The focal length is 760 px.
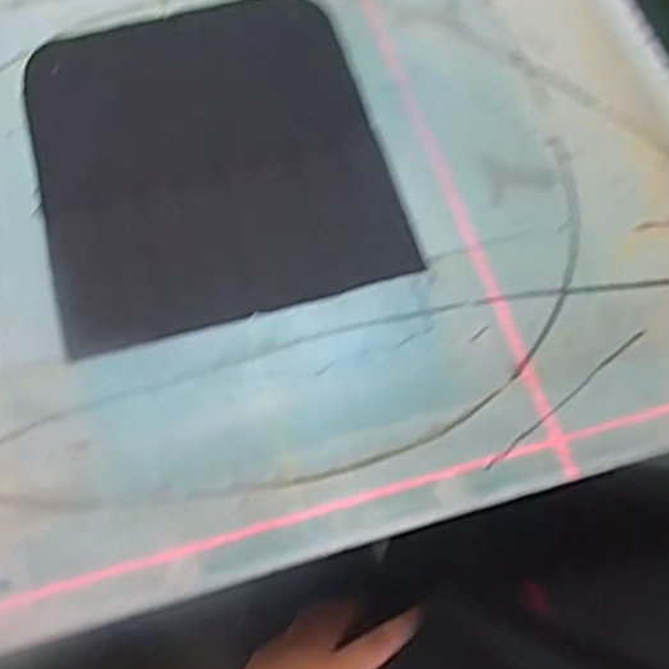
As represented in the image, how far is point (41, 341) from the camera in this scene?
1.350 ft

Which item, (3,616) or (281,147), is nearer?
(3,616)

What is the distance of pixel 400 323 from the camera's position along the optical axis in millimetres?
435

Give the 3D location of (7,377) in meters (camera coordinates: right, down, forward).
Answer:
(-0.180, 0.023, 0.405)

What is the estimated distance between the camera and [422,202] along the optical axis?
0.456 m

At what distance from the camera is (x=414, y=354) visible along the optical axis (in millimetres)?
430

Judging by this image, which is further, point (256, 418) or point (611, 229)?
point (611, 229)

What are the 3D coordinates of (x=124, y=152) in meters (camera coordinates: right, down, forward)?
(-0.129, -0.111, 0.444)

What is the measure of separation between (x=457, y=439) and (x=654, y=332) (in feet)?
0.423

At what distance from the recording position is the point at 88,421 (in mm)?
404

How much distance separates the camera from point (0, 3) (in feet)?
1.555

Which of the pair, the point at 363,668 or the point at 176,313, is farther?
the point at 363,668

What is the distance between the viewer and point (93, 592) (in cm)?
38.0

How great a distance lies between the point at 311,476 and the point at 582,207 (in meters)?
0.224

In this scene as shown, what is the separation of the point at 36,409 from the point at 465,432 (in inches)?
8.99

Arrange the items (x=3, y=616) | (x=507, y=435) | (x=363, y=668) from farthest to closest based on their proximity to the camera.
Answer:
1. (x=363, y=668)
2. (x=507, y=435)
3. (x=3, y=616)

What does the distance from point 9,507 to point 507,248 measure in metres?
0.308

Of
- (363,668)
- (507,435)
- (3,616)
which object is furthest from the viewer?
(363,668)

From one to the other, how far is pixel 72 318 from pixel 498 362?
23.7 centimetres

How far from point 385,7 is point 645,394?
287mm

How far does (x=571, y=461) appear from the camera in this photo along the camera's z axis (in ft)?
1.382

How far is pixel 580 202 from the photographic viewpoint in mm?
466

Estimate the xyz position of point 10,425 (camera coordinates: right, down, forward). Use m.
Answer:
(-0.174, 0.048, 0.398)
